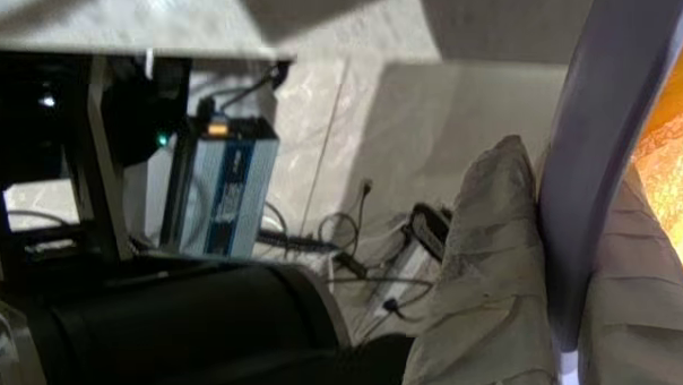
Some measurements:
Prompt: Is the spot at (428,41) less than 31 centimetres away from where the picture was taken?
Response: yes

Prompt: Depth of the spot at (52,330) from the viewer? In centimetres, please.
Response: 41 centimetres

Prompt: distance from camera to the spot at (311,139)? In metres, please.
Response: 1.35 metres

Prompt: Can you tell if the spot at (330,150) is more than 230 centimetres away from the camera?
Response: no

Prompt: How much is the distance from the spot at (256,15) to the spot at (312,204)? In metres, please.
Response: 1.29 metres

